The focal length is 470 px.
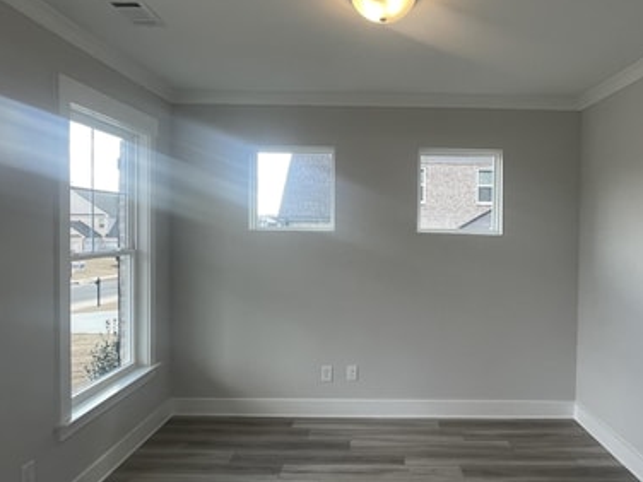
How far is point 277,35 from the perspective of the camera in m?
2.52

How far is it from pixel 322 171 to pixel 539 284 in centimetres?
194

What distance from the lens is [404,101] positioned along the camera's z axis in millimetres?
3555

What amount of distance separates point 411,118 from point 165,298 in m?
2.33

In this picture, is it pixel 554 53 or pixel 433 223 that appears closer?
pixel 554 53

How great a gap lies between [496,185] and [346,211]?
121cm

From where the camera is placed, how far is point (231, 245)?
3785 mm

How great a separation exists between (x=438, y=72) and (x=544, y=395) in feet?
8.55

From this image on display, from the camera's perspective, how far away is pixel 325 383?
3.73 metres

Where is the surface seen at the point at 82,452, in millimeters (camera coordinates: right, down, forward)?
(-1285, 1164, 2789)

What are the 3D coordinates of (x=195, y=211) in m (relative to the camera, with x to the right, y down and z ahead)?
(-0.94, -0.24, 3.80)

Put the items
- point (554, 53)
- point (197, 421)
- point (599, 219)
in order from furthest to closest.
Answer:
point (197, 421)
point (599, 219)
point (554, 53)

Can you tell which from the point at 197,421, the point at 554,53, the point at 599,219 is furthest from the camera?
the point at 197,421

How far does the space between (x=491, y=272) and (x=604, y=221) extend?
90cm

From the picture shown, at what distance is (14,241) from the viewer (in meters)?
2.25

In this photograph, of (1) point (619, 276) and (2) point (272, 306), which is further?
(2) point (272, 306)

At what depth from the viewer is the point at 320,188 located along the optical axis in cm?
375

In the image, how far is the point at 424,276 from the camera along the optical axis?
3.62 metres

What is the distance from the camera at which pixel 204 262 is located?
3810 millimetres

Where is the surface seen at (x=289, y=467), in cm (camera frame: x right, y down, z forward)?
(-17, 140, 297)

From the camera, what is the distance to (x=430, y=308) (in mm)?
3622

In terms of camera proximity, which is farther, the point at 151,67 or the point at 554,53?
the point at 151,67

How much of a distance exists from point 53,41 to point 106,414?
2091 millimetres
